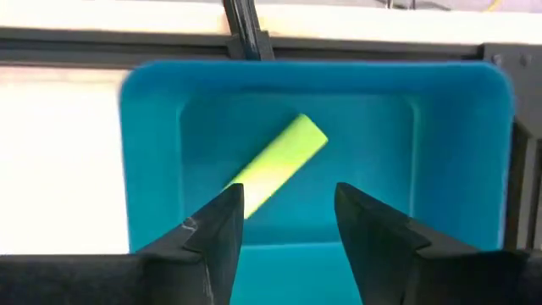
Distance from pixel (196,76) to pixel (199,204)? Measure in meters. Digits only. 0.093
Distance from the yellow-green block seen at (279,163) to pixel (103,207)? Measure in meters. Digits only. 0.131
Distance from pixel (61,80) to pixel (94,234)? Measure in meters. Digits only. 0.111
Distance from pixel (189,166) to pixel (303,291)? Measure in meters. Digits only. 0.126
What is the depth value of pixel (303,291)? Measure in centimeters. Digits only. 20.6
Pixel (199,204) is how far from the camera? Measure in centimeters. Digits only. 19.7
